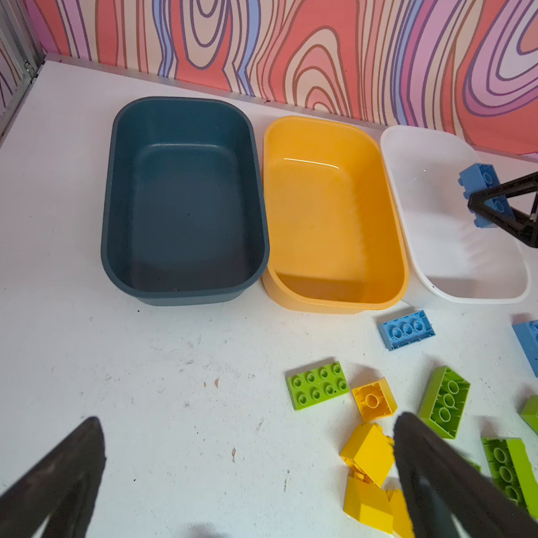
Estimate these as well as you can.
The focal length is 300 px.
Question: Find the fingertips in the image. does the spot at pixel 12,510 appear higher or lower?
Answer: lower

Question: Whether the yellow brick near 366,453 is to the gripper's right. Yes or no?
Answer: yes

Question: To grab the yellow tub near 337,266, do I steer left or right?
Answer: right

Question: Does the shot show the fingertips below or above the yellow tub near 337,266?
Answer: below

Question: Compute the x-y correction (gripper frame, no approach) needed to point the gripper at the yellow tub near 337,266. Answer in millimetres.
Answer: right by 124 millimeters; down by 91 millimeters

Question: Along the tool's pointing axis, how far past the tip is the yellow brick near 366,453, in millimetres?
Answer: about 118 millimeters

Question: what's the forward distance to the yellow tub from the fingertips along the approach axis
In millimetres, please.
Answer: about 287 millimeters

